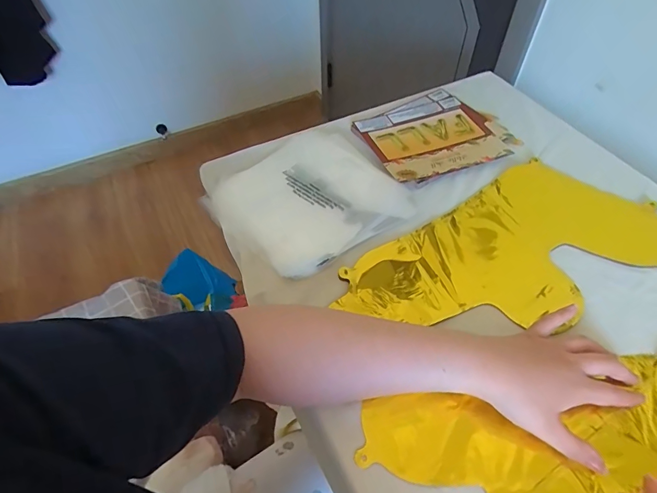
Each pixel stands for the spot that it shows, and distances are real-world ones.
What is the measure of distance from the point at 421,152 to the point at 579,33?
23.37 inches

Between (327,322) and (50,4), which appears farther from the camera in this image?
(50,4)

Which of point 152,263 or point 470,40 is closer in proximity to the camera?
point 470,40

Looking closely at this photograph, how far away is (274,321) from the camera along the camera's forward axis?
0.370 metres

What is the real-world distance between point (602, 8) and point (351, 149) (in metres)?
0.698

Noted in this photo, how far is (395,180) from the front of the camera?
56.0 centimetres

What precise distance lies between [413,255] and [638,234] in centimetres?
28.1

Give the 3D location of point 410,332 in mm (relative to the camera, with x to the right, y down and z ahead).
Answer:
(77, 81, 376)

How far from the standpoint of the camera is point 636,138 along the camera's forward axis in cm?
104.0

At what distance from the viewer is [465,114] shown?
2.188 ft

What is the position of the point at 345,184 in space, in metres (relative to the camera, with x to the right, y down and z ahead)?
(0.025, -0.089, 0.566)

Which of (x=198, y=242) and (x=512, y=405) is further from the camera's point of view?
(x=198, y=242)

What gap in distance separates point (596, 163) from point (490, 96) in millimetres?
204

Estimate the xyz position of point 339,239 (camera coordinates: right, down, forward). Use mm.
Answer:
(13, -9, 501)

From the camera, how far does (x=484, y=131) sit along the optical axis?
0.637m

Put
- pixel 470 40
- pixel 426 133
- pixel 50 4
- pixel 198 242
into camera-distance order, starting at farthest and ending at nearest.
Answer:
pixel 198 242 → pixel 50 4 → pixel 470 40 → pixel 426 133

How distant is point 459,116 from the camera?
66.2cm

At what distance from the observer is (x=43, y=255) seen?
159.6 centimetres

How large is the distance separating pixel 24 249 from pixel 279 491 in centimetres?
161.1

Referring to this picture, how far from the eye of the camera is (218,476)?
1.775 ft

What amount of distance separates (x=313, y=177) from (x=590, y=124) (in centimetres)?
85.2

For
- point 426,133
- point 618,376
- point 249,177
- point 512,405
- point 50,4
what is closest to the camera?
point 512,405

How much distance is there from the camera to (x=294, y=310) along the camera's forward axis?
380 mm
